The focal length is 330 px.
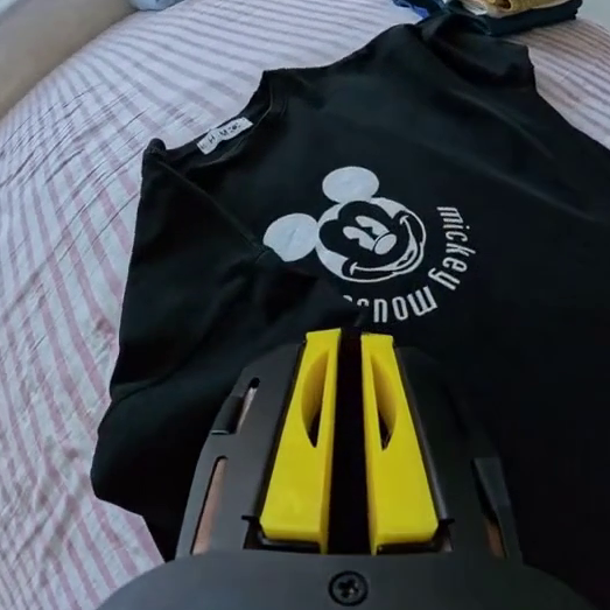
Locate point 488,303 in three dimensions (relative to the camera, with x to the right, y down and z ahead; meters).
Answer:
(0.129, -0.003, 0.211)

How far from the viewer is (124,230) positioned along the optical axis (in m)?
0.336

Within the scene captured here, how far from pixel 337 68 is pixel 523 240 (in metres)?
0.333

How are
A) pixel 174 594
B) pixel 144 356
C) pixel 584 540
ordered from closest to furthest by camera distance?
1. pixel 174 594
2. pixel 584 540
3. pixel 144 356

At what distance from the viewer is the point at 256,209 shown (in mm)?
295

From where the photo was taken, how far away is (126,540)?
209 millimetres

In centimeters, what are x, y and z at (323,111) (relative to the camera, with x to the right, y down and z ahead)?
(1.7, -21.9, 33.9)

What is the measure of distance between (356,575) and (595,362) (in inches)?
9.33

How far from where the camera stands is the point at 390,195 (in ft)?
0.878

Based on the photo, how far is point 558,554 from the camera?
131mm

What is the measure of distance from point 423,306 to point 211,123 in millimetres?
346

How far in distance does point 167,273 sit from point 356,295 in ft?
0.564

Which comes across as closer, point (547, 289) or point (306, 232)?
point (547, 289)

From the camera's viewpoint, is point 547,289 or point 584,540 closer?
point 584,540

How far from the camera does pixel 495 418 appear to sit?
180 millimetres

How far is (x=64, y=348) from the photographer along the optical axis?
30.2 cm

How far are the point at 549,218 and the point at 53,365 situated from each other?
0.506 m

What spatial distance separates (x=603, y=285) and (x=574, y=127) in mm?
204

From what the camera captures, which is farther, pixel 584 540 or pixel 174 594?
pixel 584 540

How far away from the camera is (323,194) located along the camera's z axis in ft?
0.933

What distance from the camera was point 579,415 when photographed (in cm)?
16.4

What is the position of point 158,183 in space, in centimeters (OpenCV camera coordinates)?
(-14.5, -11.9, 29.8)

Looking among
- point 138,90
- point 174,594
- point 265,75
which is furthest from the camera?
point 138,90
